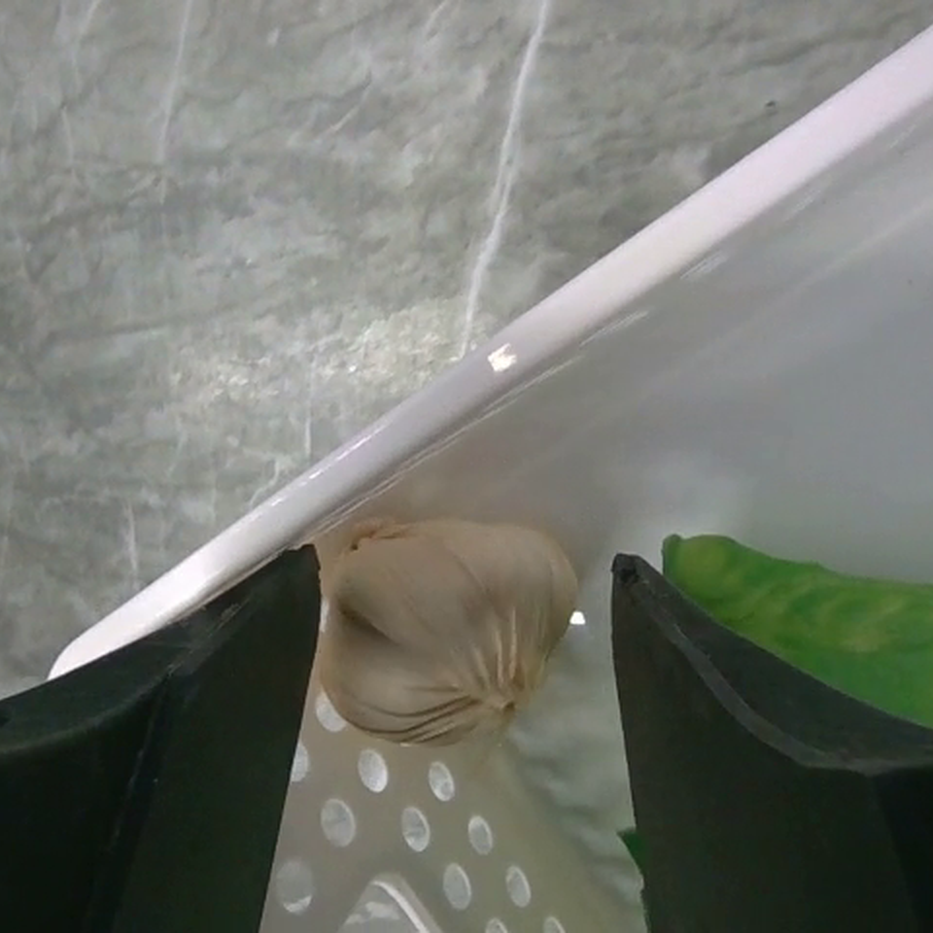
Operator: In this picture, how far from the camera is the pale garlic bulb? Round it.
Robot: 15 cm
